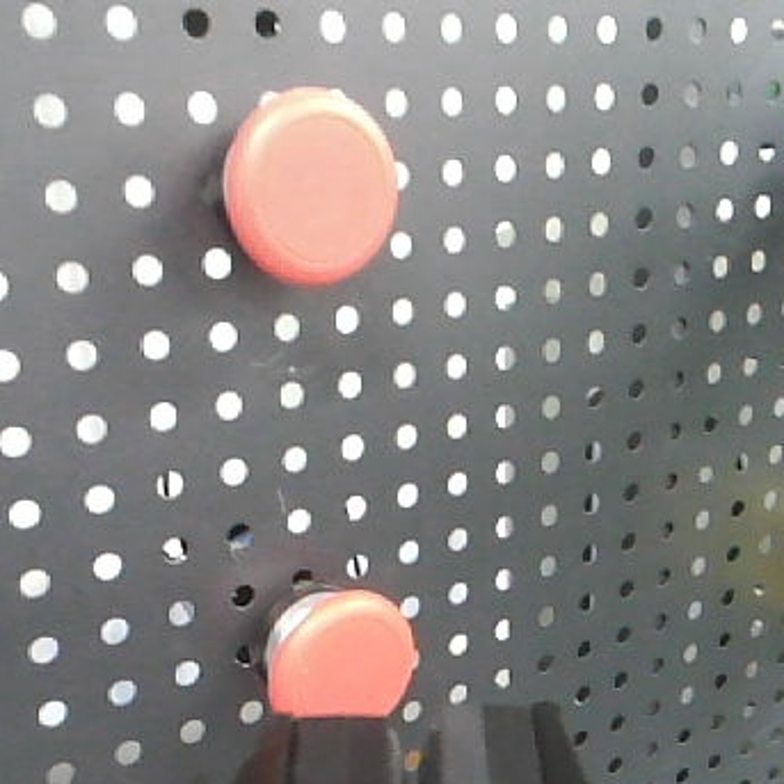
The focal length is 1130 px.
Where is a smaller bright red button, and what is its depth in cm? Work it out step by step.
Location: (312, 161)
Endpoints: (310, 88), (310, 284)
Apparent size = 284 − 88 = 196 px
Actual size ≈ 3.9 cm
Distance = focal length × actual size ÷ apparent size = 1130 × 3.9 ÷ 196 = 22.5 cm
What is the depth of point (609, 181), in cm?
29.7
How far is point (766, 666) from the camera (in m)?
0.395
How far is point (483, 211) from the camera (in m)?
0.279
